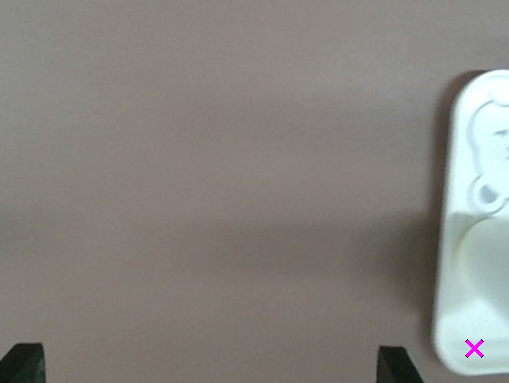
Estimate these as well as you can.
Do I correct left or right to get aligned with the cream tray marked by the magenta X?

right

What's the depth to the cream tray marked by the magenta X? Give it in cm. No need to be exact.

41 cm

